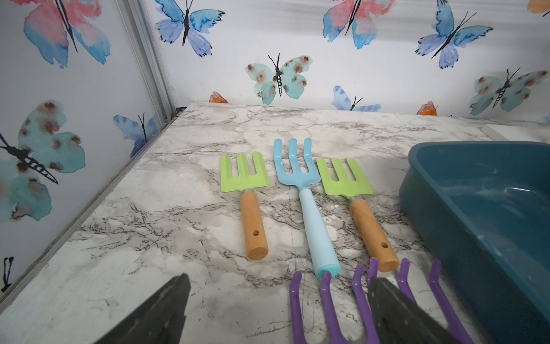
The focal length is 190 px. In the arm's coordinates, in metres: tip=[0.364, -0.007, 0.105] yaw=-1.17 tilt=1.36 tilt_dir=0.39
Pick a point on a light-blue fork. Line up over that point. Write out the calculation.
Light-blue fork: pixel (325, 262)
Spot straight below the gripper: (273, 339)
Gap right in the image ≈ 0.047 m
Gap up in the image ≈ 0.049 m
Image right, in the arm's axes = (cos(yaw), sin(yaw)) = (cos(-1.17), sin(-1.17)) = (0.390, -0.921)
Image up, in the arm's axes = (-sin(yaw), cos(yaw)) = (0.921, 0.390)
Move = gap right × image right + gap up × image up = 0.047 × (0.390, -0.921) + 0.049 × (0.921, 0.390) = (0.063, -0.024) m
Target = tip + move = (0.364, -0.007) + (0.063, -0.024) = (0.427, -0.031) m
Distance to move = √(0.063² + (-0.024)²) = 0.067 m
Already lined up (within 0.02 m)? 0.067 ≥ 0.02, so no
